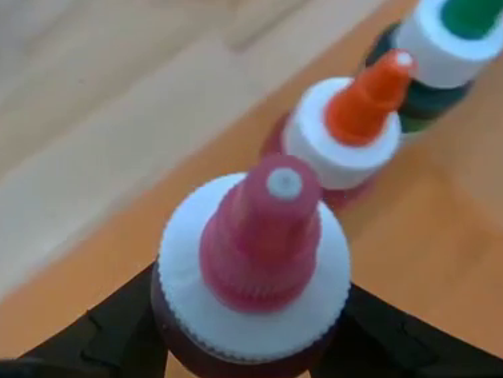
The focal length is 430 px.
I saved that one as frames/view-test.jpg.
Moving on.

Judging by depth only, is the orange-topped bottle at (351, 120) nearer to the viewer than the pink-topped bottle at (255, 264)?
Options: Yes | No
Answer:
No
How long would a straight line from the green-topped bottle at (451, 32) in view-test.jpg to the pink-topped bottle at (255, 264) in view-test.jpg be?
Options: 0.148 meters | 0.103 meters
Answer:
0.103 meters
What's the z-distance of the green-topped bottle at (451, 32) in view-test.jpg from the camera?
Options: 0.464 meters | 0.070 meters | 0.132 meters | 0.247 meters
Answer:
0.132 meters
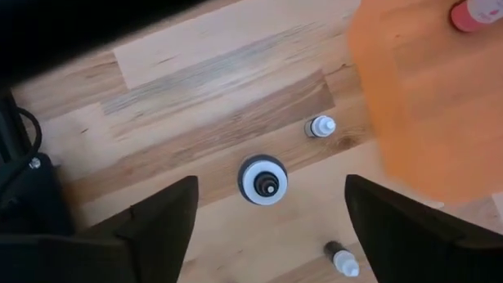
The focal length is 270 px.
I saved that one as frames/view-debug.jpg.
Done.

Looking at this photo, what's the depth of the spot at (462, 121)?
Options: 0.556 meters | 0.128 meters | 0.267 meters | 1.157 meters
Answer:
0.267 meters
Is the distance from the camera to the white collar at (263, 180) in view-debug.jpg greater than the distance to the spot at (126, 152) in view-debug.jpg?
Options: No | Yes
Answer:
No
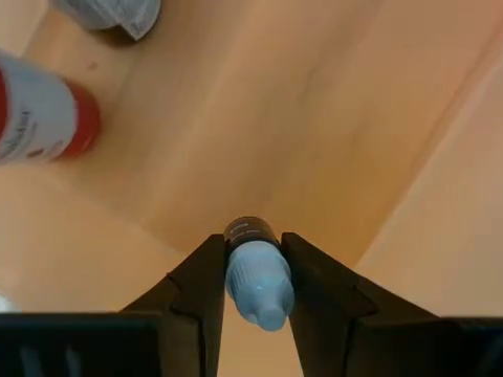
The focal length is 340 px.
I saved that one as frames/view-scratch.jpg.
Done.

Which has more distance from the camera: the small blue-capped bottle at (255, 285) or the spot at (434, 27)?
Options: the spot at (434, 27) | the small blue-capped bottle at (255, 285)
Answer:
the spot at (434, 27)
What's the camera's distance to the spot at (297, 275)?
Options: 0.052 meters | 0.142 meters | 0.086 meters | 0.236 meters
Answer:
0.086 meters
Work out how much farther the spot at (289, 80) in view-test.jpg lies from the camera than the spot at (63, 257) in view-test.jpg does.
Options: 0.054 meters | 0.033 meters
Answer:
0.054 meters
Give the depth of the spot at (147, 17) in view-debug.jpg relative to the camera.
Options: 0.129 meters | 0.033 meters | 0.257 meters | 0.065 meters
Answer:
0.257 meters
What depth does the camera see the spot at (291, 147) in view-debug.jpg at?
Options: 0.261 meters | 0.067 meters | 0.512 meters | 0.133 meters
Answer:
0.261 meters
